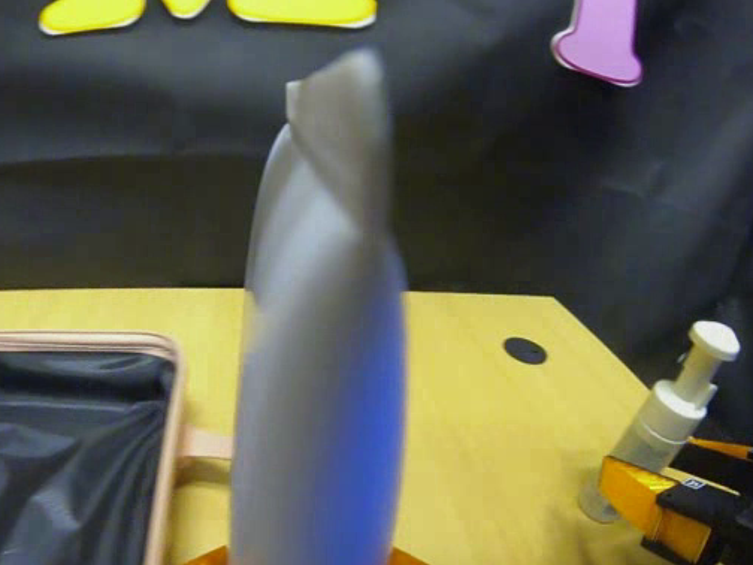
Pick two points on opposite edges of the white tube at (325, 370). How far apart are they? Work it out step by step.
Real span ≈ 2.7 cm
Opposite edges: (241, 364), (407, 376)
Span in the image = √((407 − 241)² + (376 − 364)²) = 166 px
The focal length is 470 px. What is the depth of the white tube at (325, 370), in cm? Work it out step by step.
Distance = focal length × real span ÷ span in the image = 470 × 2.7 ÷ 166 = 7.6 cm
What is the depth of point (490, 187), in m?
0.51
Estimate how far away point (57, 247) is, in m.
0.48
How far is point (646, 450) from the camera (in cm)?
23.3
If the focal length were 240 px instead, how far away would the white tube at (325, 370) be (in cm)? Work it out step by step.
Distance = focal length × real span ÷ span in the image = 240 × 2.7 ÷ 166 = 3.9 cm
